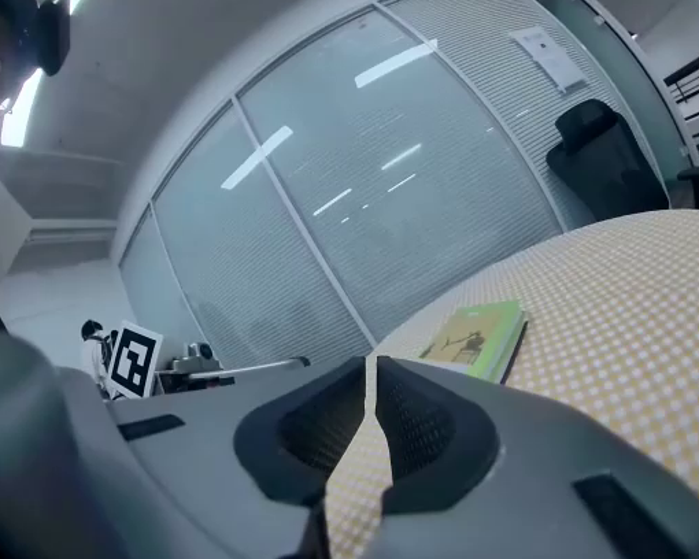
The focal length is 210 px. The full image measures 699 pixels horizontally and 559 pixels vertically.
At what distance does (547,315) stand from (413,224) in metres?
0.652

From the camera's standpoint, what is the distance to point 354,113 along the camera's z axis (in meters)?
0.809

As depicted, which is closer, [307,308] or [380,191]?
[380,191]

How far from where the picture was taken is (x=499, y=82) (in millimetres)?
587

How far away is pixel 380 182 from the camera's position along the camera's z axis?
851 mm

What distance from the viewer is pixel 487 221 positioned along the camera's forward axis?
2.511 ft

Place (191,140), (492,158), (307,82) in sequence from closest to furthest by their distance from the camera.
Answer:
(492,158), (307,82), (191,140)

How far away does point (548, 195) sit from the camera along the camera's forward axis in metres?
0.645

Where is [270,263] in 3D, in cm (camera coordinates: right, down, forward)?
(-41.3, -7.8, 105.9)

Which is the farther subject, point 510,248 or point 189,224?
point 189,224

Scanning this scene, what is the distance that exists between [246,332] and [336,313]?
607 mm

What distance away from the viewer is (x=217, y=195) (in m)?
1.083

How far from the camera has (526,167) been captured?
661mm

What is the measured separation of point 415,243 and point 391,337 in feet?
1.379

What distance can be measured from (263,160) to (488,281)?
3.865ft

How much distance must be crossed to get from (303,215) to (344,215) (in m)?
0.208

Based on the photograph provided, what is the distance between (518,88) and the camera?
56.3 centimetres

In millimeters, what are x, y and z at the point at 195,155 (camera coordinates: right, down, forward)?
(-1062, -797, 1092)

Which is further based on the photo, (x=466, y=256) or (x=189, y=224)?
(x=189, y=224)

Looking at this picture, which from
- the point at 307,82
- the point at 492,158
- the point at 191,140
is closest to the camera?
the point at 492,158

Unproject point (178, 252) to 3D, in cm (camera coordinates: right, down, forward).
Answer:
(-120.8, -16.0, 125.5)

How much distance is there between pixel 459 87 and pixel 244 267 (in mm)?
1463

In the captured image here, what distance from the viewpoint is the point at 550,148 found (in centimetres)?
59.3
